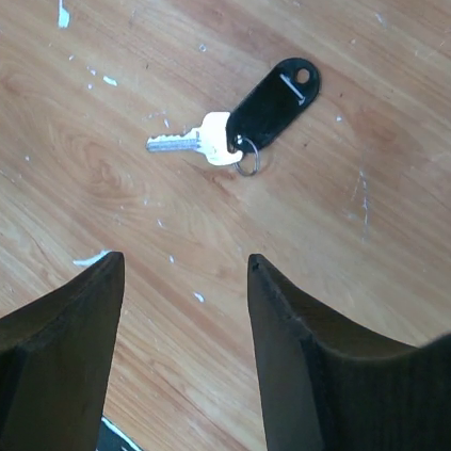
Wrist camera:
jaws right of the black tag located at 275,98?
No.
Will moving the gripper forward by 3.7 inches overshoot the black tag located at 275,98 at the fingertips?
Yes.
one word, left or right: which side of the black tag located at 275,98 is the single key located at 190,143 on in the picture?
Left.
